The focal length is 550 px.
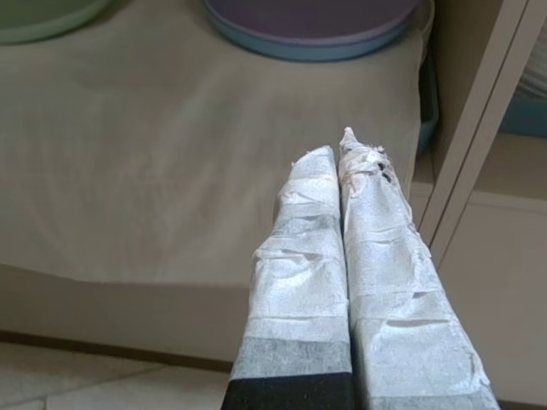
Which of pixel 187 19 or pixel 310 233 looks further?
pixel 187 19

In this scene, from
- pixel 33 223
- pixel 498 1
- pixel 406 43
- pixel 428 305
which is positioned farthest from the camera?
pixel 33 223

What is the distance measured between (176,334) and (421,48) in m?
0.461

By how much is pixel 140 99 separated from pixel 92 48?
2.49 inches

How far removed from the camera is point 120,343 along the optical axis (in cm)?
74.8

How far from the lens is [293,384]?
0.247 feet

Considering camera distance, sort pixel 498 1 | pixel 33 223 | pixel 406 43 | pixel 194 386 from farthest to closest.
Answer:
pixel 194 386 > pixel 33 223 > pixel 406 43 > pixel 498 1

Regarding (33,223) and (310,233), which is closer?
(310,233)

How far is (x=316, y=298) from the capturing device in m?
0.089

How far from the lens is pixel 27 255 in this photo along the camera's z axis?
0.570 meters

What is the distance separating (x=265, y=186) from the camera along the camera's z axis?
477 mm

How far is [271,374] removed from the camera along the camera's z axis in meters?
0.077

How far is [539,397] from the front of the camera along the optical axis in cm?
71.3

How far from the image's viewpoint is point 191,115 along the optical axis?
457 mm

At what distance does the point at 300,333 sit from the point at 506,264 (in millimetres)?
491

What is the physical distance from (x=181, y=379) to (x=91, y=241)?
310mm

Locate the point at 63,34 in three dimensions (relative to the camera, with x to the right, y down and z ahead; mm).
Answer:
(-180, -146, 474)

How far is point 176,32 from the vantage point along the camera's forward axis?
1.563 feet

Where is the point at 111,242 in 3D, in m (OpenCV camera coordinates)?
(-0.155, 0.035, 0.536)

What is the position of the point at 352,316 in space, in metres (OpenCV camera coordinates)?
(0.013, 0.018, 0.088)

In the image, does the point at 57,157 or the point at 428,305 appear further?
the point at 57,157

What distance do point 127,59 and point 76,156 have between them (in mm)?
93
